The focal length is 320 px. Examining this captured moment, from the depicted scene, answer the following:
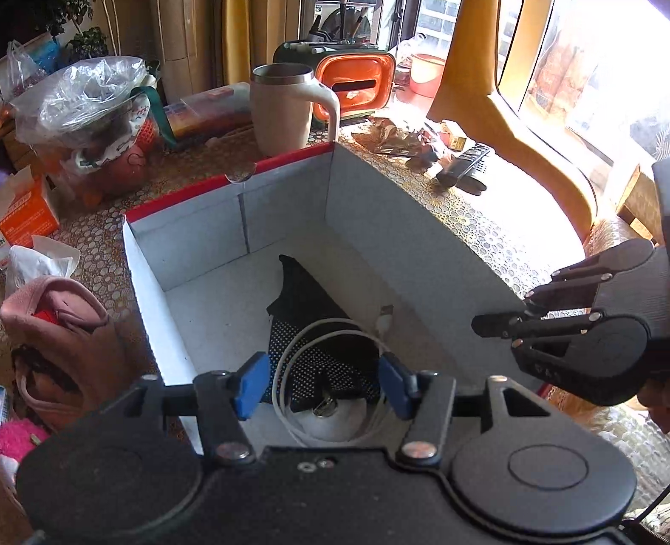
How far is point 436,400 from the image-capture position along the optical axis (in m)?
0.081

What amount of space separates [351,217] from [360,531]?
29.2 cm

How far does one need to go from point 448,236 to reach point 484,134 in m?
0.780

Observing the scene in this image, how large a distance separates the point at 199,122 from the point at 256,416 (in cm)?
44.5

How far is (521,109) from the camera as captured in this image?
0.928 m

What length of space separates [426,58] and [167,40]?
73.10 inches

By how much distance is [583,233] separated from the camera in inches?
28.42

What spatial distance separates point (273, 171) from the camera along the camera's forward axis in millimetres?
262

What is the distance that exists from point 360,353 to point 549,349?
154mm

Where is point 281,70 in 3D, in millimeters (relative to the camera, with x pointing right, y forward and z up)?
(-76, 386, 291)

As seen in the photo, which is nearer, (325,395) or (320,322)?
(325,395)

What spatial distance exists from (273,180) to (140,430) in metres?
0.242

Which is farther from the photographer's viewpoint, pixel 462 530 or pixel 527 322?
pixel 527 322

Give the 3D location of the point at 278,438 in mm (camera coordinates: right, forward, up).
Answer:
(-43, 214, -125)

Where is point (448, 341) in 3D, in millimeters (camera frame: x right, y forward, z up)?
(101, 264, -60)

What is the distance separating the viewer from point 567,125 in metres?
1.708

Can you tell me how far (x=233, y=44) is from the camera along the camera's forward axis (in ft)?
3.852

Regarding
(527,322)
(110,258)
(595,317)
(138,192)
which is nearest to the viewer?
(595,317)

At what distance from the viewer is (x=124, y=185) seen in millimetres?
360

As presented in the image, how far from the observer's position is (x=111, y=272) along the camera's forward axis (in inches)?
11.55

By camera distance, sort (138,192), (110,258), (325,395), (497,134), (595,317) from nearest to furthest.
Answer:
(595,317) → (325,395) → (110,258) → (138,192) → (497,134)

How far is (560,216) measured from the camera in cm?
44.9

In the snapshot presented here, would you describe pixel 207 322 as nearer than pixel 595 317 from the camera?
No
